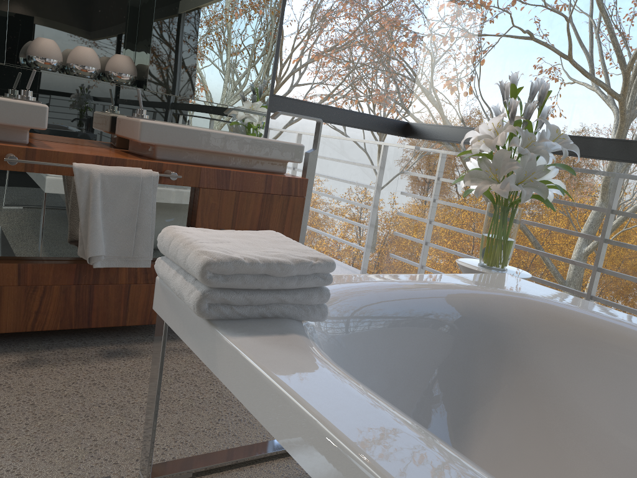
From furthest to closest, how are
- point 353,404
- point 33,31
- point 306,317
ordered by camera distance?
point 33,31, point 306,317, point 353,404

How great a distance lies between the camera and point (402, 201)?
5.94 m

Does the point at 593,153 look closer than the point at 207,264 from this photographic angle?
No

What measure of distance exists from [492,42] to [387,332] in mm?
4541

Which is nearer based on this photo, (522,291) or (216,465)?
(216,465)

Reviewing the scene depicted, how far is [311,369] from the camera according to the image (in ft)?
2.98

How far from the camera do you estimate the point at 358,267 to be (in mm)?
56215

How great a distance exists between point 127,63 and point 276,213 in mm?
927

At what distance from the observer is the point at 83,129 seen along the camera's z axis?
2.35 m

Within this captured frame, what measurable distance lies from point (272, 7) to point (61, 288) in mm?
1646

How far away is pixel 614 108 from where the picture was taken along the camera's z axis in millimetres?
15037

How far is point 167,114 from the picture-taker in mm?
2538

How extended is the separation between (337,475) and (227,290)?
46 cm

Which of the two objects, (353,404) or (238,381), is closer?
(353,404)

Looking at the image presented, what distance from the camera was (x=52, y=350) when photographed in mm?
1975

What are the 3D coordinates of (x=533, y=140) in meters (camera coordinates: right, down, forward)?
(0.80, -0.34, 2.06)

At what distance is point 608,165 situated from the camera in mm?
12731

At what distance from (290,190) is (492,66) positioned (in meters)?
3.54

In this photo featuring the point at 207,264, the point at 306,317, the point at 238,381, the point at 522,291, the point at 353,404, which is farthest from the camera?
the point at 522,291

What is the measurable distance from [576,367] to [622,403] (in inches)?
5.7

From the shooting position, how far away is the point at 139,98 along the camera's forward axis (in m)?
2.23

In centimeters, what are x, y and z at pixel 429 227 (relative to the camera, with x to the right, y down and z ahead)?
(162, -9, 806)

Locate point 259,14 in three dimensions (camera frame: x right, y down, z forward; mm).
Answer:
(-288, -1064, 2677)
